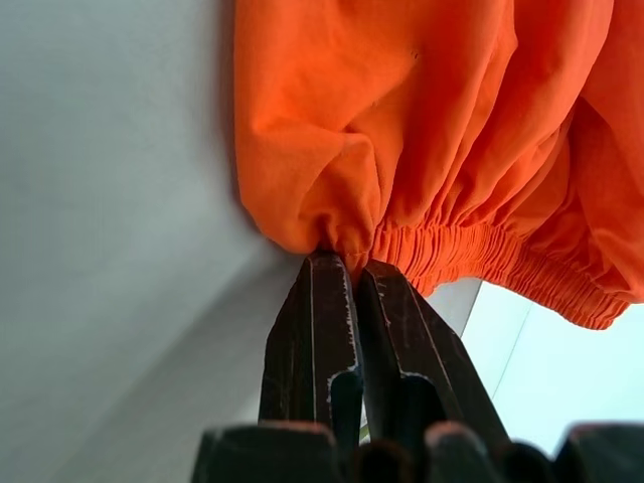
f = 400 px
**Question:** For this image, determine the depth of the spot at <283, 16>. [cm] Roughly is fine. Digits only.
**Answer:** 7

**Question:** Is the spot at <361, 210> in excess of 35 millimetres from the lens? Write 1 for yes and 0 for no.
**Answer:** 1

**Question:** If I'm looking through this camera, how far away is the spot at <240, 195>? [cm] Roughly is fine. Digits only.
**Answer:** 8

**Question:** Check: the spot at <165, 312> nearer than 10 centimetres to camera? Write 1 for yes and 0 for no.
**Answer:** 1

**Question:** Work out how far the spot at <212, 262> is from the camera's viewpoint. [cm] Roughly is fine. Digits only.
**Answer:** 9

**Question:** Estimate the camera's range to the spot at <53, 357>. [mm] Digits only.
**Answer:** 68

